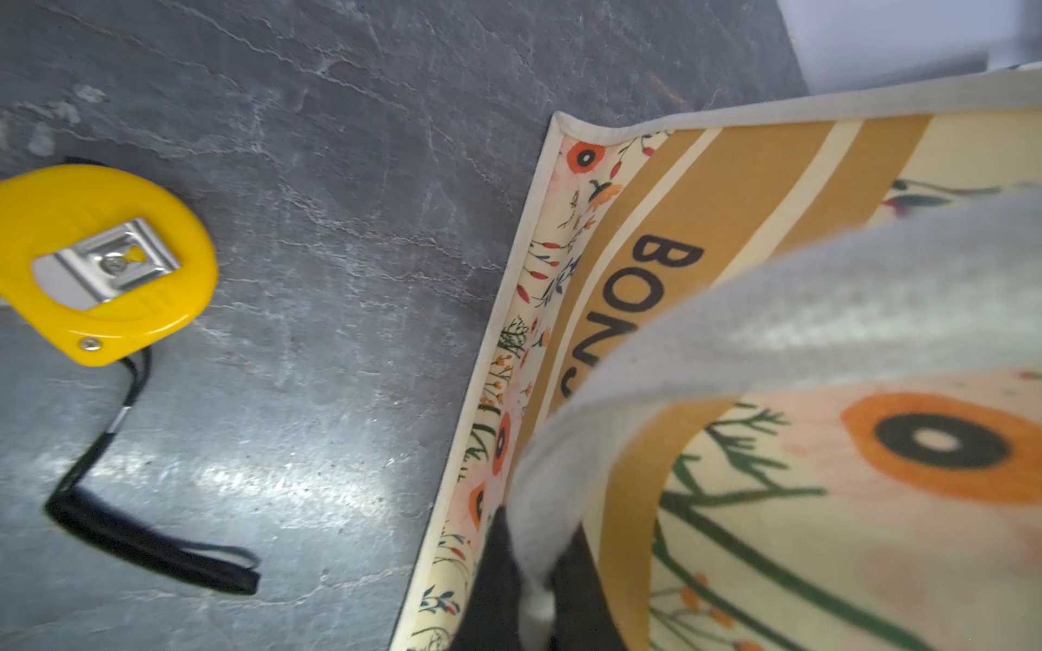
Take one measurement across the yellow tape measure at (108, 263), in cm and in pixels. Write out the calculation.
True span: about 6.3 cm
Endpoints: (108, 168), (108, 363)
Span in the image = 363 - 168 = 195 px
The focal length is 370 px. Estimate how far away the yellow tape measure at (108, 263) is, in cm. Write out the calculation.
Distance from the camera = focal length * true span / span in the image = 370 * 6.3 / 195 = 12.0 cm
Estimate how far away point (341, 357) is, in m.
0.192
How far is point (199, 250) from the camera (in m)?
0.138
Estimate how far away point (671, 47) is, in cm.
30.1
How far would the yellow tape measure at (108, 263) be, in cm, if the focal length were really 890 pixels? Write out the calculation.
Distance from the camera = focal length * true span / span in the image = 890 * 6.3 / 195 = 28.8 cm
